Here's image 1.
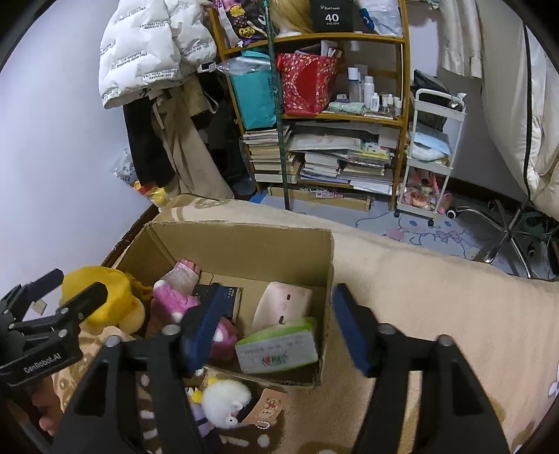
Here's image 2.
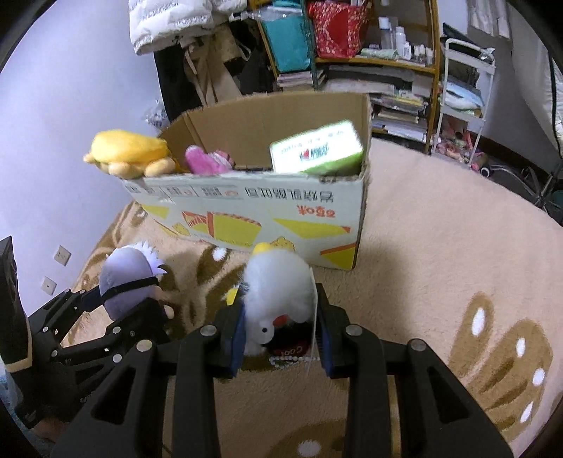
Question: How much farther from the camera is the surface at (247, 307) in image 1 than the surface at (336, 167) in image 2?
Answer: 0.157m

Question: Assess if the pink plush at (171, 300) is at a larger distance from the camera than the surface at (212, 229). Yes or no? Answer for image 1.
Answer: no

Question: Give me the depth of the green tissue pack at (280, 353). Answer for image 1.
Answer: 0.125m

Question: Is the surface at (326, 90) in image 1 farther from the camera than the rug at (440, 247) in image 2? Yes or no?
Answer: yes

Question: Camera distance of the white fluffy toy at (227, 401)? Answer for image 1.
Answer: 0.160m

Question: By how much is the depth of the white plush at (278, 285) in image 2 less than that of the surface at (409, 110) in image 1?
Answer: 0.470m

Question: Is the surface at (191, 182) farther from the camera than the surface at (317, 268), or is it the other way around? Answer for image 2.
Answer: the surface at (317, 268)

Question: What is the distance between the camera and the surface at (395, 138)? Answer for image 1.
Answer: 0.729m

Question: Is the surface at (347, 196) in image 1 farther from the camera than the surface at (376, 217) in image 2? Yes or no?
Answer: yes

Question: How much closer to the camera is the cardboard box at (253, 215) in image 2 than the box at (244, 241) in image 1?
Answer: 0.080m

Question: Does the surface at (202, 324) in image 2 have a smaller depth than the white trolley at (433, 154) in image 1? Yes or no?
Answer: yes

